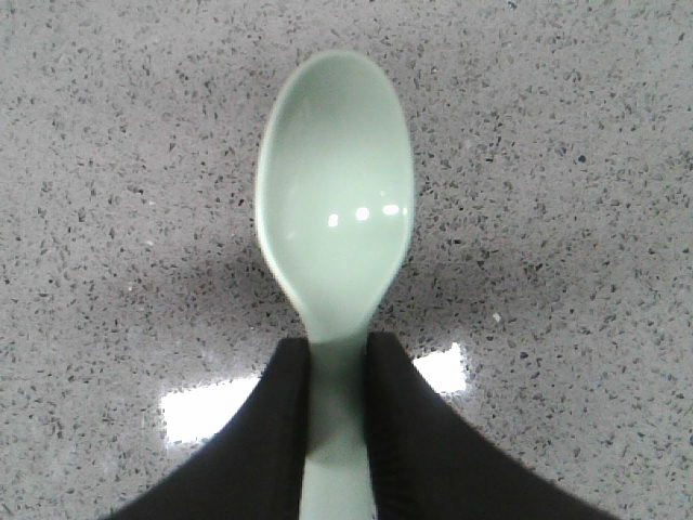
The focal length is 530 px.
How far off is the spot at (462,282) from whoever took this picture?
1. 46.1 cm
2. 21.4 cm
2. 21.4 cm
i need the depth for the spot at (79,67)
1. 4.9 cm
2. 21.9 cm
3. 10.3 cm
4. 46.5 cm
2. 21.9 cm
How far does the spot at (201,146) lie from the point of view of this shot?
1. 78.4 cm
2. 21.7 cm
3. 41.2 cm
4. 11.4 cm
2. 21.7 cm
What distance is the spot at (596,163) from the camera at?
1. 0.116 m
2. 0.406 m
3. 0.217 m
3. 0.217 m
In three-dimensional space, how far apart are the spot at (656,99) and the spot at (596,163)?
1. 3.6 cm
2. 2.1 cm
1. 3.6 cm
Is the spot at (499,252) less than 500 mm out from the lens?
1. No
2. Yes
2. Yes
